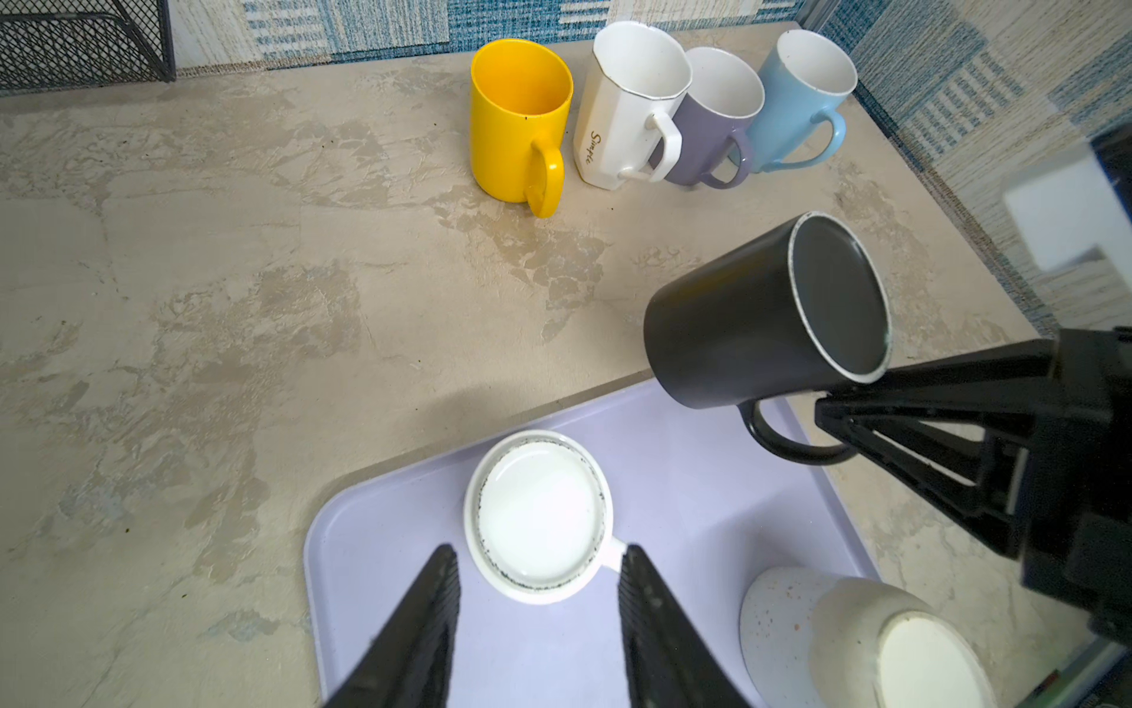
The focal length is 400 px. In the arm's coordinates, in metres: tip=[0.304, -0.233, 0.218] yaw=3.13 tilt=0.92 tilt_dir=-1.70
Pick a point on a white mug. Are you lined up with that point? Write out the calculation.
White mug: at (536, 500)
Spot straight below the gripper: (502, 557)
Offset right in the picture ≈ 0.017 m
Offset up in the picture ≈ 0.026 m
Picture right, in the arm's axes = (cos(yaw), sin(yaw)) = (cos(3.13), sin(3.13)) = (-1.000, 0.012)
Picture up, in the arm's axes = (-sin(yaw), cos(yaw)) = (-0.012, -1.000)
Move = offset right × picture right + offset up × picture up = 0.017 × (-1.000, 0.012) + 0.026 × (-0.012, -1.000) = (-0.017, -0.026) m
Goal = tip + move = (0.304, -0.233) + (-0.017, -0.026) = (0.287, -0.259) m
Distance to move = √((-0.017)² + (-0.026)²) = 0.031 m
Lined up (within 0.02 m)? 0.031 ≥ 0.02, so no
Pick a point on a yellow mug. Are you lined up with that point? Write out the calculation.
Yellow mug: at (520, 77)
Spot straight below the gripper: (502, 557)
Offset right in the picture ≈ 0.001 m
Offset up in the picture ≈ 0.344 m
Picture right, in the arm's axes = (cos(yaw), sin(yaw)) = (cos(3.13), sin(3.13)) = (-1.000, 0.012)
Picture up, in the arm's axes = (-sin(yaw), cos(yaw)) = (-0.012, -1.000)
Move = offset right × picture right + offset up × picture up = 0.001 × (-1.000, 0.012) + 0.344 × (-0.012, -1.000) = (-0.005, -0.344) m
Goal = tip + move = (0.304, -0.233) + (-0.005, -0.344) = (0.299, -0.577) m
Distance to move = √((-0.005)² + (-0.344)²) = 0.344 m
Lined up (within 0.02 m)? 0.344 ≥ 0.02, so no
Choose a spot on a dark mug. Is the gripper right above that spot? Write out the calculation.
Dark mug: at (772, 323)
Spot straight below the gripper: (502, 557)
Offset right in the picture ≈ 0.111 m
Offset up in the picture ≈ 0.089 m
Picture right, in the arm's axes = (cos(yaw), sin(yaw)) = (cos(3.13), sin(3.13)) = (-1.000, 0.012)
Picture up, in the arm's axes = (-sin(yaw), cos(yaw)) = (-0.012, -1.000)
Move = offset right × picture right + offset up × picture up = 0.111 × (-1.000, 0.012) + 0.089 × (-0.012, -1.000) = (-0.112, -0.088) m
Goal = tip + move = (0.304, -0.233) + (-0.112, -0.088) = (0.192, -0.321) m
Distance to move = √((-0.112)² + (-0.088)²) = 0.142 m
Lined up (within 0.02 m)? 0.142 ≥ 0.02, so no
